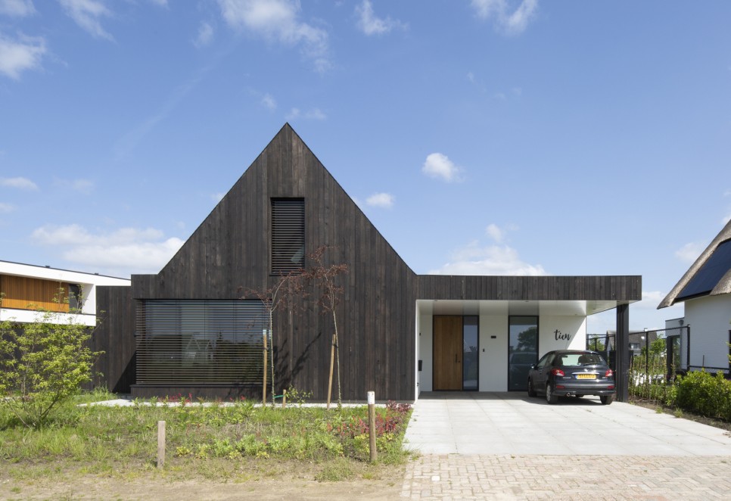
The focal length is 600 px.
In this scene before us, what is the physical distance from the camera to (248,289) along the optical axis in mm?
15211

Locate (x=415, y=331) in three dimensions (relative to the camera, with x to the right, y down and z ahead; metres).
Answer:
(1.24, 2.04, 15.07)

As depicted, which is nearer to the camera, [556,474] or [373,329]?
[556,474]

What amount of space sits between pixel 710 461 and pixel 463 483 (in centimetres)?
388

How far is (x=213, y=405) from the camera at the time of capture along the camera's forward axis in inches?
488

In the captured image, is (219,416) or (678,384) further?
(678,384)

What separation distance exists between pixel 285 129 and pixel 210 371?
6.54m

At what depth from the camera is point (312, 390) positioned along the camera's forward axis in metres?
15.0

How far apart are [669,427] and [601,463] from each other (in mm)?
4188

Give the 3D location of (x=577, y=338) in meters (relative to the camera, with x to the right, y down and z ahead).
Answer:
(6.91, 2.88, 19.64)

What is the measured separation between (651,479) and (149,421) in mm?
8359

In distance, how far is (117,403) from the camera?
570 inches

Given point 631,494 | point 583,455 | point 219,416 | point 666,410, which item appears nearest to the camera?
point 631,494

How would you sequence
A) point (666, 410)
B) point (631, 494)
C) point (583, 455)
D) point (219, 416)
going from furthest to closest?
point (666, 410) → point (219, 416) → point (583, 455) → point (631, 494)

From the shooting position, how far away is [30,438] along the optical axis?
9547mm

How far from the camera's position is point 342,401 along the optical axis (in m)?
14.9

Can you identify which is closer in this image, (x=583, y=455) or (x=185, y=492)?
(x=185, y=492)

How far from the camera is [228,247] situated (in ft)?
51.1

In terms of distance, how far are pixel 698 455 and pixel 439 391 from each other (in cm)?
1073

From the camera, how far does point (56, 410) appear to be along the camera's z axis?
11227mm

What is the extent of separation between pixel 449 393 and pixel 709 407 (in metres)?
7.43

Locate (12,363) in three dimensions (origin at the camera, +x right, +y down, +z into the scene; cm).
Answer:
(-593, 190, 1009)

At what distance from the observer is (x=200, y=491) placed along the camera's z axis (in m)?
7.18
